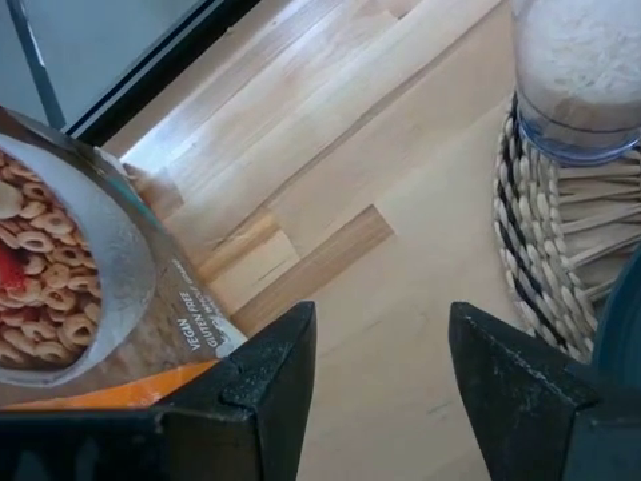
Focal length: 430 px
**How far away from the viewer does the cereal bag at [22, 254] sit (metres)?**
Roughly 0.194 m.

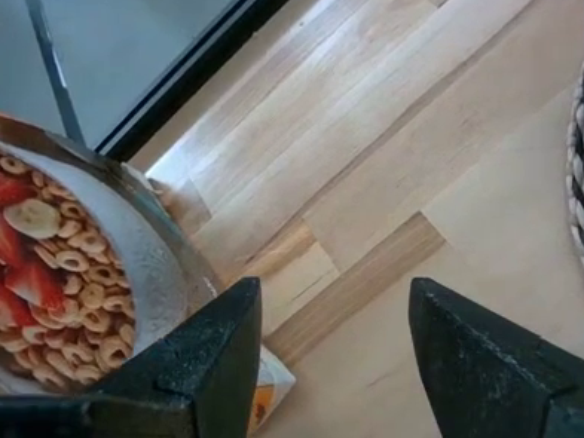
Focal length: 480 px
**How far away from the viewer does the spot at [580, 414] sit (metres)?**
Roughly 0.052 m.

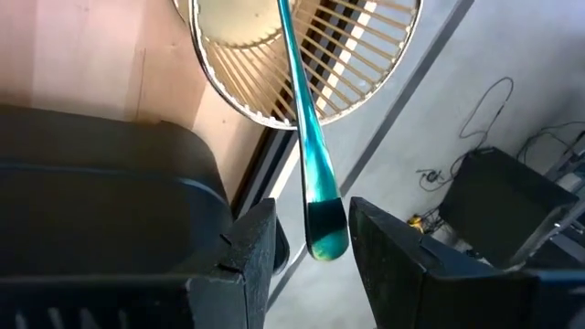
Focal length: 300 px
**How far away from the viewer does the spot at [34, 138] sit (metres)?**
Roughly 0.146 m.

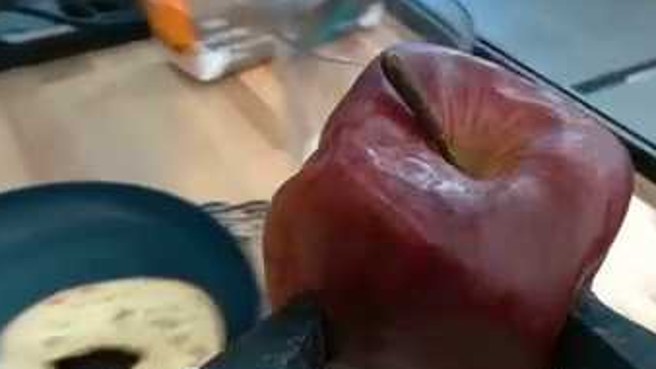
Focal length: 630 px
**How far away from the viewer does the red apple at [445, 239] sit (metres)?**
Roughly 0.089 m.

